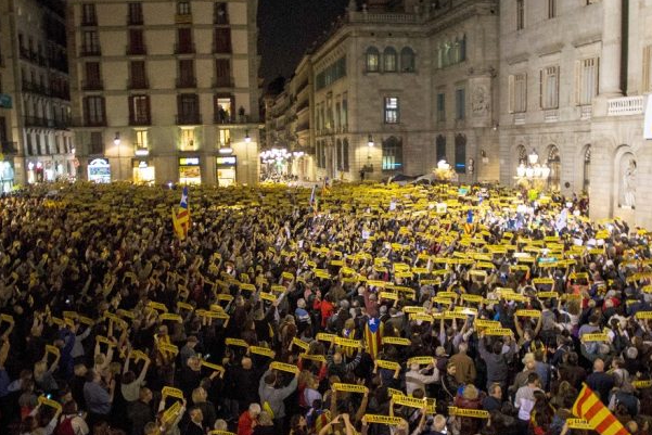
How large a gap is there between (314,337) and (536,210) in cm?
1854

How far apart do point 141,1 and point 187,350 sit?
5635 cm

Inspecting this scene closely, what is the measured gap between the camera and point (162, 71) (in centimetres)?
6155

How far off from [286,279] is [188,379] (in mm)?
5890

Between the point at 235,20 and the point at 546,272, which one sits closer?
the point at 546,272

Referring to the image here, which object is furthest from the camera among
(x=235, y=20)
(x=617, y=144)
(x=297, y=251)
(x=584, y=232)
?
(x=235, y=20)

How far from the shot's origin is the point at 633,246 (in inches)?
773

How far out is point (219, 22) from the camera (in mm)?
61369

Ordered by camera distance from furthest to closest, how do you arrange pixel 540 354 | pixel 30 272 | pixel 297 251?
pixel 297 251 > pixel 30 272 > pixel 540 354

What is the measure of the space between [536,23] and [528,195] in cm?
1337

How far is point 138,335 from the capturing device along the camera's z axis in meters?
11.7

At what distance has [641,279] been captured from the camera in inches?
600

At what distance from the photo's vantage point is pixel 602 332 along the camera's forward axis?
11032 millimetres

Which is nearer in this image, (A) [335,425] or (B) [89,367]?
(A) [335,425]

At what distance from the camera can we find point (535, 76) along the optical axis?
41.5m

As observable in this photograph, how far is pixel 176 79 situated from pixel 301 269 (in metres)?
48.8

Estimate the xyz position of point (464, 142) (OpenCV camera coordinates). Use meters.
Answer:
(10.84, -5.82, 54.11)

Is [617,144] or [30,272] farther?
[617,144]

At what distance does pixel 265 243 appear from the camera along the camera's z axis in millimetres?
19844

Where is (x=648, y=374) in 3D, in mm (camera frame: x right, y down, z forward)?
(4382, 2143, 9335)

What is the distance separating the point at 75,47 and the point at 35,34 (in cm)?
629

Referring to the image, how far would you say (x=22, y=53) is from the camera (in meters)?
59.1

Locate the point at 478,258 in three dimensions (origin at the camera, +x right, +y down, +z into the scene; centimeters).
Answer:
(374, 102, 1687)
